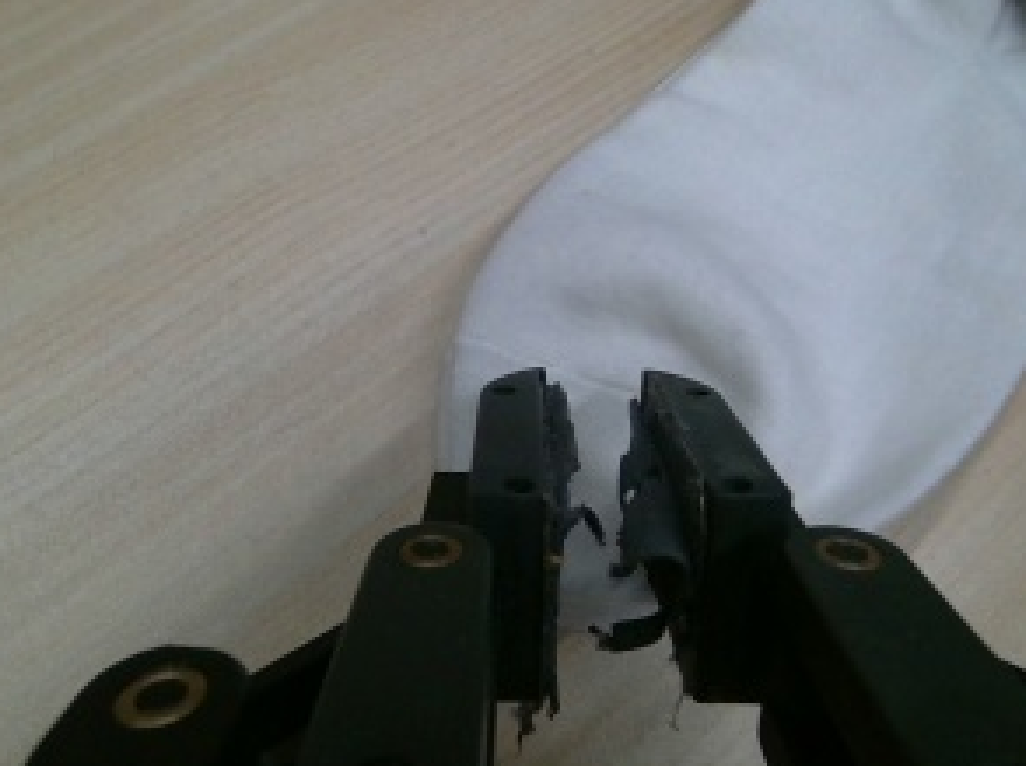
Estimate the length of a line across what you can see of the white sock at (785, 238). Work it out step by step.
Physical span ≈ 8.2 cm
Edge pixels: (630, 115), (1000, 408)
Span in the image = √((1000 − 630)² + (408 − 115)²) = 472 px
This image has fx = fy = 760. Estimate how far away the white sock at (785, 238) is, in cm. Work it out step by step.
Distance = focal length × physical span / span in the image = 760 × 8.2 / 472 = 13.2 cm
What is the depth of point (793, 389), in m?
0.113
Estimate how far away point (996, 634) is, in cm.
12.4
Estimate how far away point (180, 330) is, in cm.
11.8
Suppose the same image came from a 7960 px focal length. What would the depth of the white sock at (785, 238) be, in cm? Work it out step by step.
Distance = focal length × physical span / span in the image = 7960 × 8.2 / 472 = 138.3 cm
